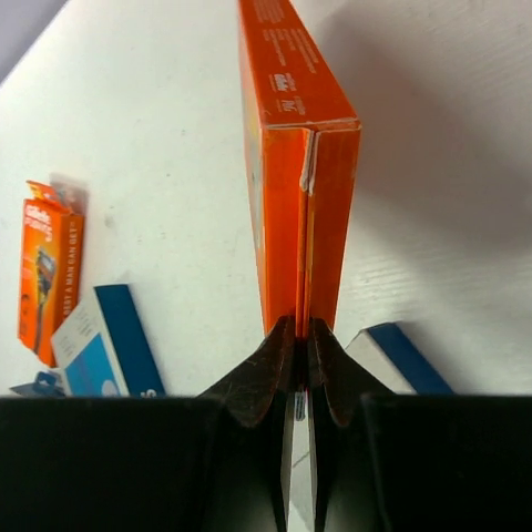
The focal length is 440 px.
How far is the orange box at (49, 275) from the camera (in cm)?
49.5
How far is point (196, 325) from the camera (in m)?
0.359
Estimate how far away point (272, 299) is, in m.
0.140
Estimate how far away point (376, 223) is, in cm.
25.3
